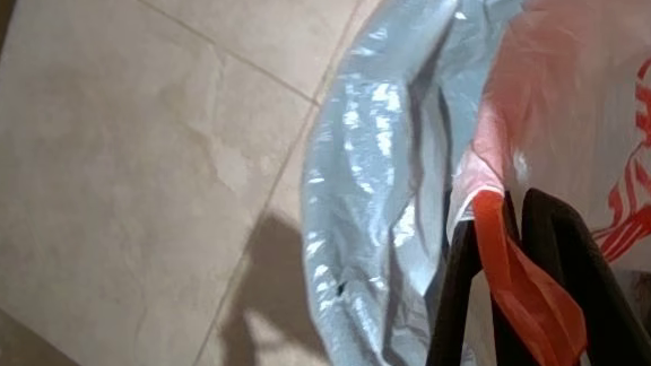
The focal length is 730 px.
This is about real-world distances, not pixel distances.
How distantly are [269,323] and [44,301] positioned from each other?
0.825 ft

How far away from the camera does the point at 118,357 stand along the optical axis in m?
0.751

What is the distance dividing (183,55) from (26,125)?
0.193 meters

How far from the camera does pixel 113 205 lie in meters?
0.730

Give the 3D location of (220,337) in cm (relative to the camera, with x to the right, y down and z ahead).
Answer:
(-9.5, 14.5, 69.8)

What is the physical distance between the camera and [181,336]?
71.6 cm

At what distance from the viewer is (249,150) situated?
2.147 ft

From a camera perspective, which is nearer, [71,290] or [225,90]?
[225,90]

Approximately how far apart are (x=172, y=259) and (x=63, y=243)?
12.2 cm

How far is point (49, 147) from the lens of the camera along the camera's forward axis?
0.750 m

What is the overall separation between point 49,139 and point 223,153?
0.612 feet

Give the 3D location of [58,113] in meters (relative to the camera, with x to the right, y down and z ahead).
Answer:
(-0.240, -0.062, 0.732)

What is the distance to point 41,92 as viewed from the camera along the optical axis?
735 millimetres

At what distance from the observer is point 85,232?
2.456ft

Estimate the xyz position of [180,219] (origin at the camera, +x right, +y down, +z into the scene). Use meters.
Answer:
(-0.129, 0.035, 0.700)

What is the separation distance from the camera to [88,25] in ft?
2.296

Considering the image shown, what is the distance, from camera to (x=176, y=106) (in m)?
0.683

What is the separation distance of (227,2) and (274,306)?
263mm

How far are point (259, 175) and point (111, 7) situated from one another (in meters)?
0.194

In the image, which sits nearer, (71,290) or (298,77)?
(298,77)
